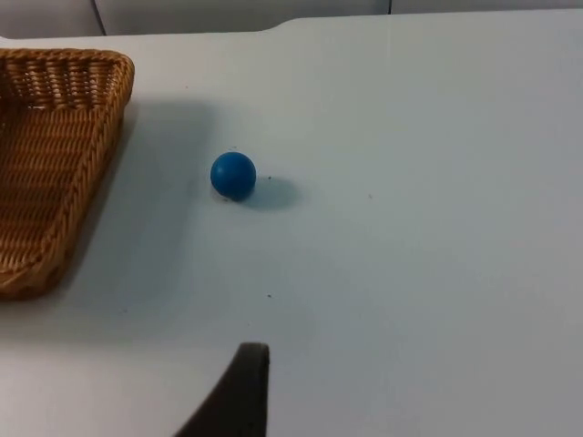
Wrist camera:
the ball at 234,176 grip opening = 42 mm.
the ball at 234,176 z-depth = 500 mm.
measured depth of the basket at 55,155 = 561 mm.
